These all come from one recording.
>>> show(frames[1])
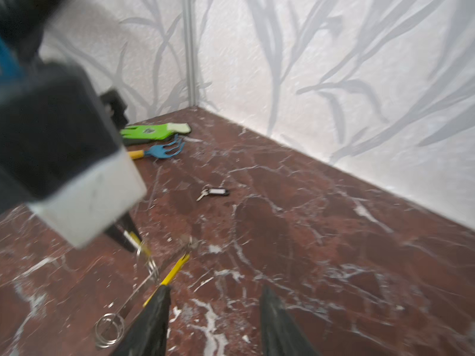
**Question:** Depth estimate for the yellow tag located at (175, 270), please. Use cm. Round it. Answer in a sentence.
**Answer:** The yellow tag located at (175, 270) sits about 28cm away.

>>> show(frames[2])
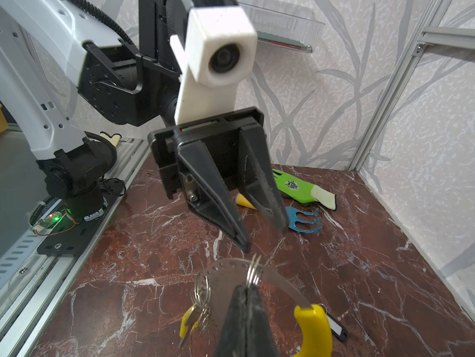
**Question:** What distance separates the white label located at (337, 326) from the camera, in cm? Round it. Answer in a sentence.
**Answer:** It's roughly 32cm from the lens.

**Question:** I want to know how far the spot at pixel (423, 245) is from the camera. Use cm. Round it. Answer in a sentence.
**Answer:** Its depth is about 49cm.

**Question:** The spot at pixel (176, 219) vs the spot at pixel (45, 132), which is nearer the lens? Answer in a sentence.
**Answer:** That's the spot at pixel (45, 132).

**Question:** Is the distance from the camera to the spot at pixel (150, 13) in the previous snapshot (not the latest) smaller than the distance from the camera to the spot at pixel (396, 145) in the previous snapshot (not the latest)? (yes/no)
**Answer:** no

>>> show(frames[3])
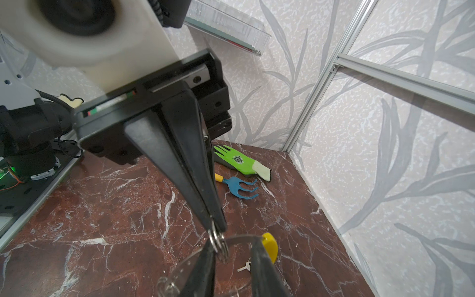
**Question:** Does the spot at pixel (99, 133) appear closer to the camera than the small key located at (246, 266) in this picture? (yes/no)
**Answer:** yes

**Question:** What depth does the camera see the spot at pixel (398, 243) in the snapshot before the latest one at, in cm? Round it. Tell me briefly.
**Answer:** Roughly 48cm.

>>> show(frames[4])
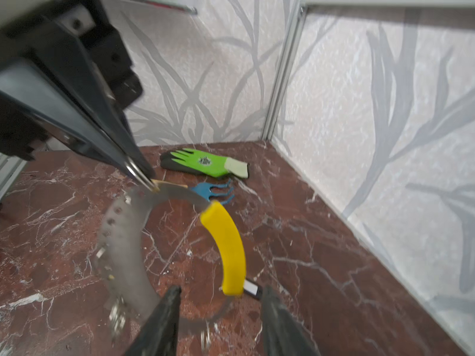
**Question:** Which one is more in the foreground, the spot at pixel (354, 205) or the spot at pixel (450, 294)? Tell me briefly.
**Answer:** Closer: the spot at pixel (450, 294)

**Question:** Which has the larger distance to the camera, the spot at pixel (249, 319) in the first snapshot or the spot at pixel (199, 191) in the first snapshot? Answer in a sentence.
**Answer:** I'd go with the spot at pixel (199, 191) in the first snapshot.

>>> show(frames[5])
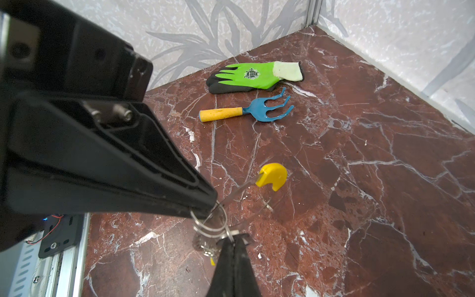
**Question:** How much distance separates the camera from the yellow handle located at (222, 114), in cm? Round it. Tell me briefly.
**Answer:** Somewhere near 39cm.

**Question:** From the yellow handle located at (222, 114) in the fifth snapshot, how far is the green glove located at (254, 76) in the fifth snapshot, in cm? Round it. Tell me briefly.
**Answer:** Straight line: 13cm.

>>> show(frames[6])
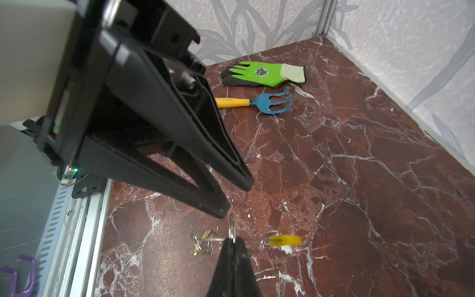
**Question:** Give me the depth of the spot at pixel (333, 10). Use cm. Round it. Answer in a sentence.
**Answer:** It's about 56cm away.

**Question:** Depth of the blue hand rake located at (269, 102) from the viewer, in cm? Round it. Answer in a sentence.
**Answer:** The camera is 45cm from the blue hand rake located at (269, 102).

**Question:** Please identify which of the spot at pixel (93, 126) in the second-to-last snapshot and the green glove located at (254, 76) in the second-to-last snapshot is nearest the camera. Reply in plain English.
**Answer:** Should be the spot at pixel (93, 126) in the second-to-last snapshot.

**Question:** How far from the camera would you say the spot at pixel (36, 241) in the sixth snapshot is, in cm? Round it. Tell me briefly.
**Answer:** Depth: 34cm.

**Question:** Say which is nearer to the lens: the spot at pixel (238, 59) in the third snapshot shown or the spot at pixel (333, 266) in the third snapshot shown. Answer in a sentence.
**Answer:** That's the spot at pixel (333, 266) in the third snapshot shown.

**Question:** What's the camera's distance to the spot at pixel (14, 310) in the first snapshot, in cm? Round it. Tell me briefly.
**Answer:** 22cm.

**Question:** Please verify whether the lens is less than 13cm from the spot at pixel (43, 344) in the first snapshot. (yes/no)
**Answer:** no

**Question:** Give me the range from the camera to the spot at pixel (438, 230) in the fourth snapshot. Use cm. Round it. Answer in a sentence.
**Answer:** I'd say 38cm.

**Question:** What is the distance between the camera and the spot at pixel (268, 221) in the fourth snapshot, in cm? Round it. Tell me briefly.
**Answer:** Around 45cm.

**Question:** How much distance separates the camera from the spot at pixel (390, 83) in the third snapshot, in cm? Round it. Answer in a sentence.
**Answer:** The spot at pixel (390, 83) in the third snapshot sits about 43cm away.

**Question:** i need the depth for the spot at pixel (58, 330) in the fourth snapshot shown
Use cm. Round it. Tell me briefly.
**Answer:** Close to 23cm.

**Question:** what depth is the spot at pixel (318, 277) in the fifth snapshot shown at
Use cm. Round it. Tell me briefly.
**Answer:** Roughly 23cm from the viewpoint.

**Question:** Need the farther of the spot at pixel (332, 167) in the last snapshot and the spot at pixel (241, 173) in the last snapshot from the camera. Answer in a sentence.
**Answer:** I'd go with the spot at pixel (332, 167) in the last snapshot.

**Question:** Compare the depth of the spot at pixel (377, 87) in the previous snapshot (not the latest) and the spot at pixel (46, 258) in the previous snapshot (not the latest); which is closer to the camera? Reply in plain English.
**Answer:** The spot at pixel (46, 258) in the previous snapshot (not the latest), I think.

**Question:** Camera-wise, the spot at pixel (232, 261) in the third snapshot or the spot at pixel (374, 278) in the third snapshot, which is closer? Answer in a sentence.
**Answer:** That's the spot at pixel (232, 261) in the third snapshot.

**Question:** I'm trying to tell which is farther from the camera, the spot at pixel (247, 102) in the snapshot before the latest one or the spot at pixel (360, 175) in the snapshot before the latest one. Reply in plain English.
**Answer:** The spot at pixel (247, 102) in the snapshot before the latest one, I'd say.

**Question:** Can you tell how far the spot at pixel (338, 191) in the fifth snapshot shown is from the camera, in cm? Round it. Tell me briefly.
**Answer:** About 28cm from the camera.

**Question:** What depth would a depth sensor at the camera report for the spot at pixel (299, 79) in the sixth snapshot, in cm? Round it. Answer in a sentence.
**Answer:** Its depth is about 47cm.

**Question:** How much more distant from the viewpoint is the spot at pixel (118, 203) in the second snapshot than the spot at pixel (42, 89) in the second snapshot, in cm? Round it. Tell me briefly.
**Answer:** About 17cm.

